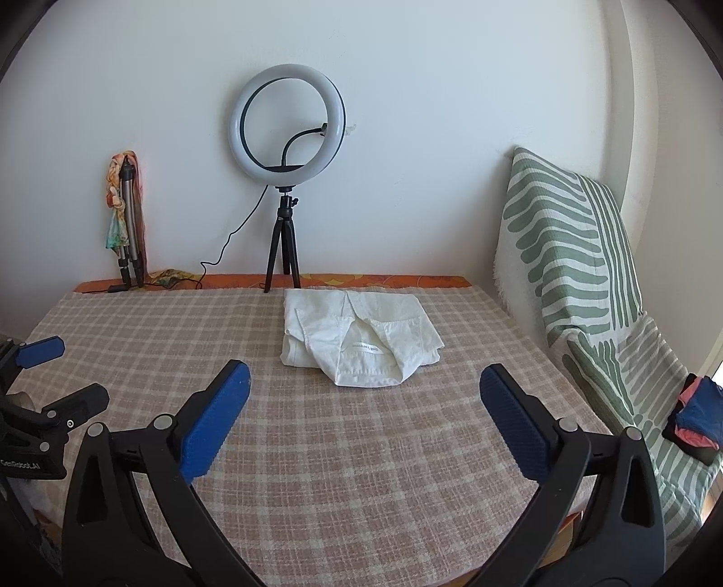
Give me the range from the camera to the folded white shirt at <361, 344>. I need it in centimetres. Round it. Approximately 41cm
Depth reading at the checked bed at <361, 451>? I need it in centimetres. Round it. Approximately 28cm
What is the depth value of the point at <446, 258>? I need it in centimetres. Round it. Approximately 76cm
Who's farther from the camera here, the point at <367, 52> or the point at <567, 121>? The point at <567, 121>
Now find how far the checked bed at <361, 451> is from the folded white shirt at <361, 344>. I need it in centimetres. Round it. Approximately 17cm
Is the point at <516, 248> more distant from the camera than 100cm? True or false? False
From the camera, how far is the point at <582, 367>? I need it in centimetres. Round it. Approximately 42cm
